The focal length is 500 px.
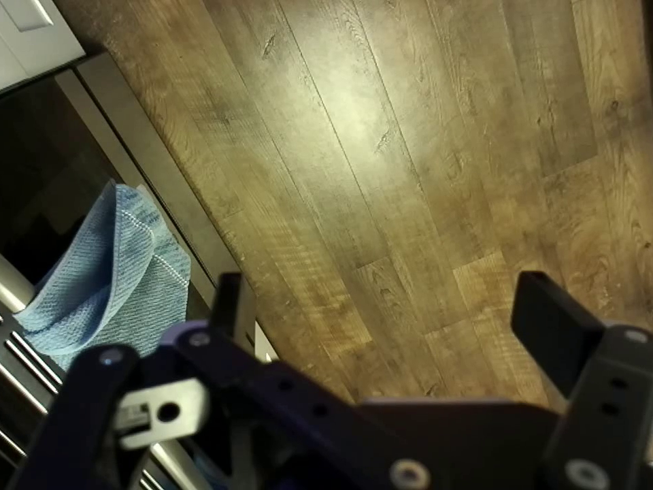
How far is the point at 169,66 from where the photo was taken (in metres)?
1.164

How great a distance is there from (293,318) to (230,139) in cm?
59.0

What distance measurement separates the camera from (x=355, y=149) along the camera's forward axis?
1.317m

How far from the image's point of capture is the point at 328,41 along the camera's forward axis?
1.186m

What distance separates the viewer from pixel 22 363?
0.490 m

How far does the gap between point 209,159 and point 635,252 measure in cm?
129.0

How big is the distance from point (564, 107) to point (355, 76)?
1.806 ft

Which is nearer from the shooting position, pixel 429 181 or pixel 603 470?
pixel 603 470

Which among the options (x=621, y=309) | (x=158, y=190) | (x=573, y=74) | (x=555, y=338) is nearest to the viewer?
(x=555, y=338)

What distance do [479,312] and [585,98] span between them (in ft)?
2.217

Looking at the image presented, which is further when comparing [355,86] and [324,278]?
[324,278]

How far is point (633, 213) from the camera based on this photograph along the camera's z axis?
151.2cm

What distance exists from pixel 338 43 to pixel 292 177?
0.350m

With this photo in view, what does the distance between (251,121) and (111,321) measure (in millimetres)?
806

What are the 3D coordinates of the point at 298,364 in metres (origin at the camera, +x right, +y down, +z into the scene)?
(-0.092, 0.393, 1.637)

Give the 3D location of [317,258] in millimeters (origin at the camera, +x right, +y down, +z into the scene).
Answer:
(-29, 39, 1458)

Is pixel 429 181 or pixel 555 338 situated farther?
pixel 429 181

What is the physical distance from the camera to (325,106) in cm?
125.5

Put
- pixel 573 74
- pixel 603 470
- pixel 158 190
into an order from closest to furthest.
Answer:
pixel 603 470 < pixel 158 190 < pixel 573 74

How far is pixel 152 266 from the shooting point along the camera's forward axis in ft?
2.293

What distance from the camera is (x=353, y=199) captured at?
1.383 m

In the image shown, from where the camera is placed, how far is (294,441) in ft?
0.263

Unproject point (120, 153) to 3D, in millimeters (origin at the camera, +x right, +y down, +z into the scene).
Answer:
(-411, -182, 965)
